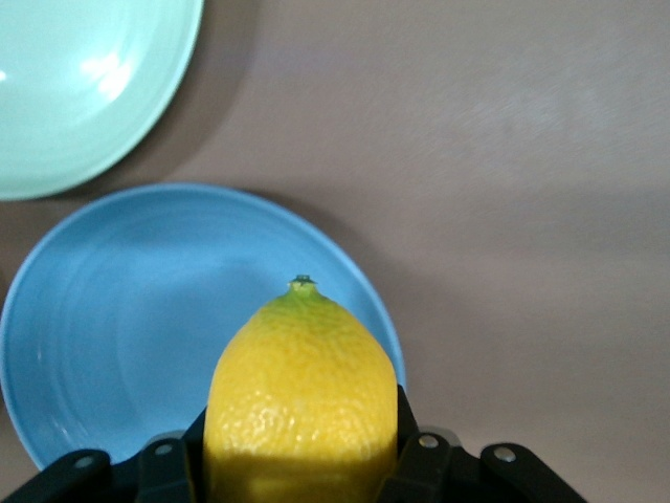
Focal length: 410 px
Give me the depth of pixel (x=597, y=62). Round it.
17 cm
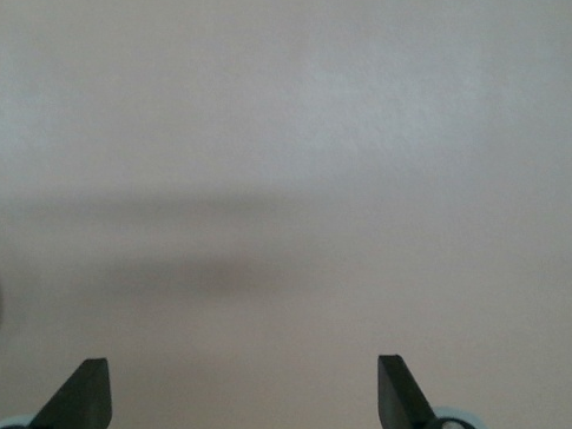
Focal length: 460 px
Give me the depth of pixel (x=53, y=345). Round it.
56 cm
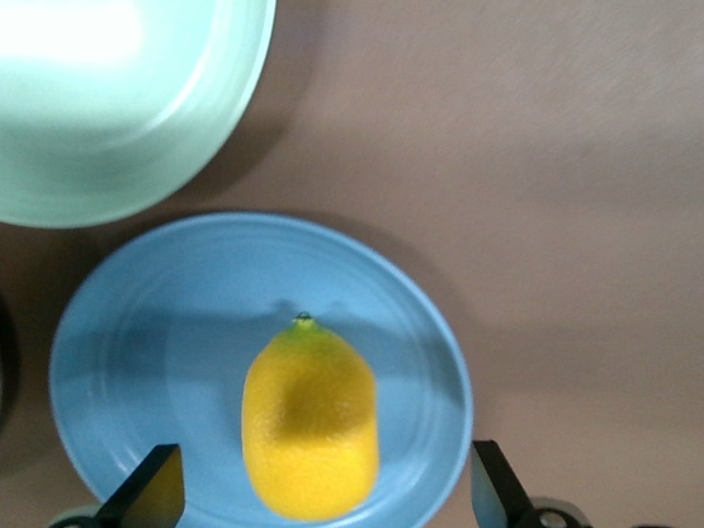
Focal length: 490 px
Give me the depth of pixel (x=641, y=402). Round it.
24 cm
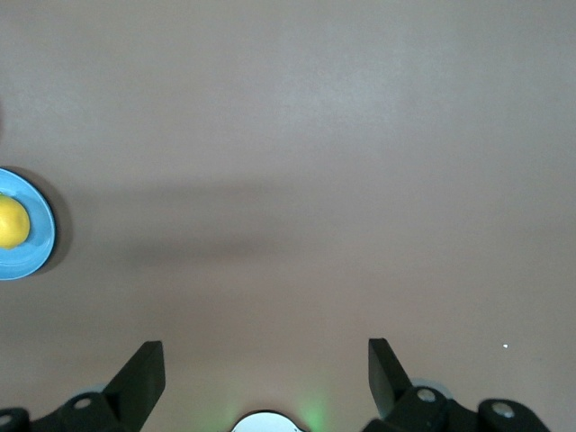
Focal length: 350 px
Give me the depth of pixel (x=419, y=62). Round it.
55 cm
